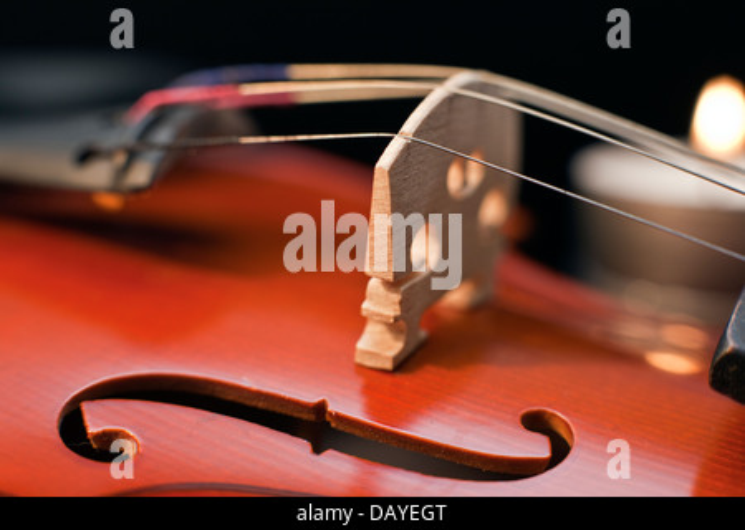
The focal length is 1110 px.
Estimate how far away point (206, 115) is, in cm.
17.3
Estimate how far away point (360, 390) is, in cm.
12.7
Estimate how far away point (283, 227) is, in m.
0.18
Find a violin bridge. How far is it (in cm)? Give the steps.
Pixel: (439, 214)
Edges: (383, 366), (482, 81)
Size in the image = √((482 - 383)² + (366 - 81)²) = 302 px
Real size ≈ 3.6 cm
Distance from the camera = focal length × real size / size in the image = 1110 × 3.6 / 302 = 13.2 cm
